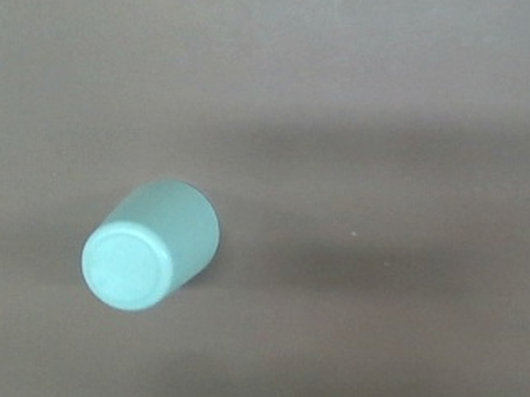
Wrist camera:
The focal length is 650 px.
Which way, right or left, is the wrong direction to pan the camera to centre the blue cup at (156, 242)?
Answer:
right
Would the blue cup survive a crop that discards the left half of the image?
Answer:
no
